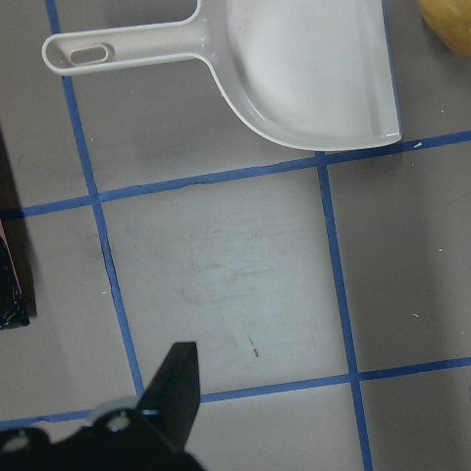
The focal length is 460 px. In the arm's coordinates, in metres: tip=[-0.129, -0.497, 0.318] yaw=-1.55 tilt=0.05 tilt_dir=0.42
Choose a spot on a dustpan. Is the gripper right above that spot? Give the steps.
Dustpan: pixel (300, 68)
Going straight down, the gripper lands at: (327, 222)
Error right in the picture ≈ -0.025 m
Error up in the picture ≈ 0.153 m
Picture right, in the arm's axes = (cos(yaw), sin(yaw)) = (cos(-1.55), sin(-1.55)) = (0.021, -1.000)
Picture up, in the arm's axes = (-sin(yaw), cos(yaw)) = (1.000, 0.021)
Move = error right × picture right + error up × picture up = -0.025 × (0.021, -1.000) + 0.153 × (1.000, 0.021) = (0.152, 0.028) m
Goal = tip + move = (-0.129, -0.497) + (0.152, 0.028) = (0.023, -0.469) m
Length of the move = √(0.152² + 0.028²) = 0.155 m
Lined up (within 0.02 m)? 0.155 ≥ 0.02, so no
